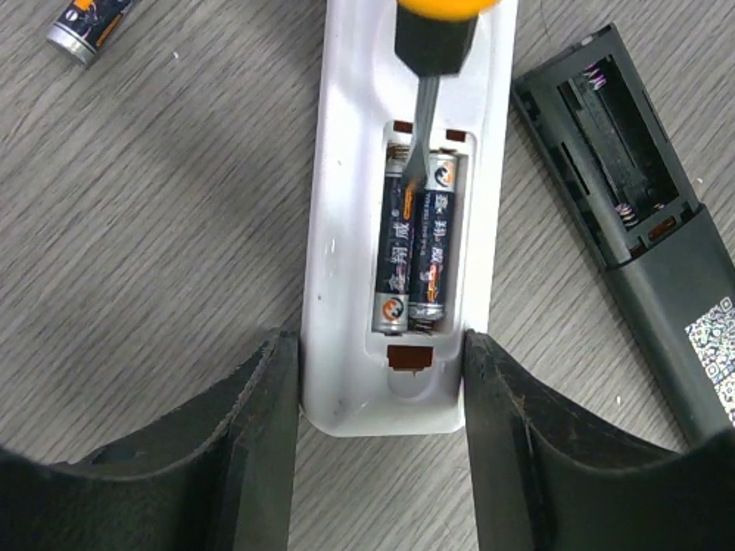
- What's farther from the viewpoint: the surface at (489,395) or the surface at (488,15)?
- The surface at (488,15).
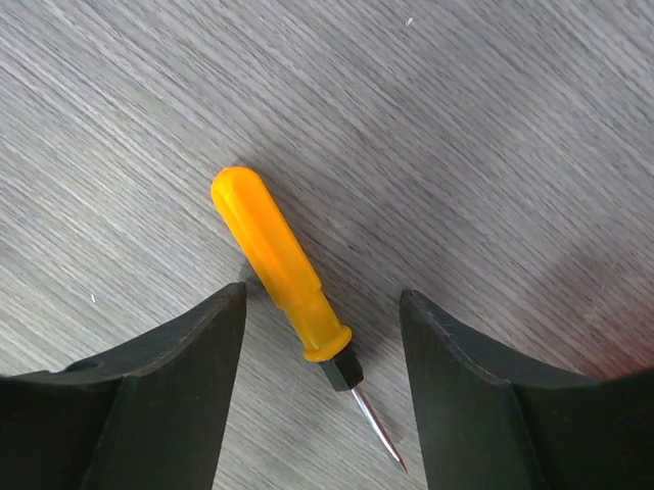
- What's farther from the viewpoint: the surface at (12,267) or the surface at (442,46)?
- The surface at (12,267).
